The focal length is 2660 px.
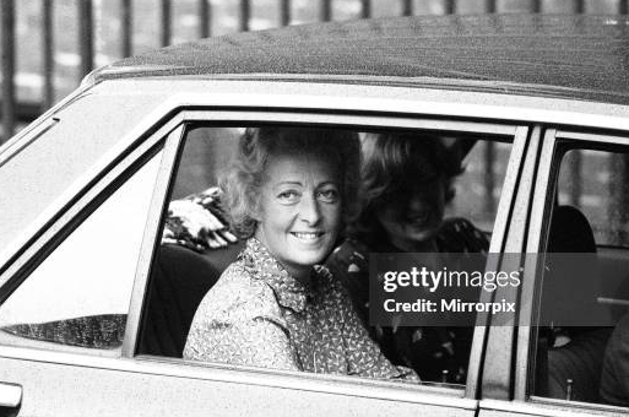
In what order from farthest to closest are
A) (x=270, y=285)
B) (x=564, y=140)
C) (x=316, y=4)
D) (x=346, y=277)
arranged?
(x=316, y=4), (x=346, y=277), (x=270, y=285), (x=564, y=140)

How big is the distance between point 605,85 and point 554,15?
4.82 ft

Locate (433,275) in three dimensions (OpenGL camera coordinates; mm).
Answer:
(233, -131, -5221)

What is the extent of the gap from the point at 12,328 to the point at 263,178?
2.76ft

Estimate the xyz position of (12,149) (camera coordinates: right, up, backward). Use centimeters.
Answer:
(-58, 11, -508)

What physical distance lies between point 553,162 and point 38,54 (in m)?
8.92

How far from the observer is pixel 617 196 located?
1059 cm

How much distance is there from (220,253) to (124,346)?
196 centimetres

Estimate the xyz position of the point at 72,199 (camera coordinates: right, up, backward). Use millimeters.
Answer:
(-434, 17, -4784)

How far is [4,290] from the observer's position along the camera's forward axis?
4.79 m

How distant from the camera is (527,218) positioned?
438 centimetres

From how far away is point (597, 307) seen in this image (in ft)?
18.3

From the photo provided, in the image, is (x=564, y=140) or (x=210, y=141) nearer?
(x=564, y=140)

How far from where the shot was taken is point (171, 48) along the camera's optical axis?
18.0 ft

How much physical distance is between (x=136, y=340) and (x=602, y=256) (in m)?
2.34

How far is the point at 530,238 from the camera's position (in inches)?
172

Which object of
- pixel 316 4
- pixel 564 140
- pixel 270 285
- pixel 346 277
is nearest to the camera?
pixel 564 140

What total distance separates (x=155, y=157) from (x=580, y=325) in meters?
1.01

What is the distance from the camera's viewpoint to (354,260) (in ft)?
22.2

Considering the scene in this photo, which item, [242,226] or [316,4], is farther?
[316,4]

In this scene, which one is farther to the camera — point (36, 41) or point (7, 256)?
point (36, 41)

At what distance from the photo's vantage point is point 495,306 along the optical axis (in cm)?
436

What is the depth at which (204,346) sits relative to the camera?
5004 millimetres
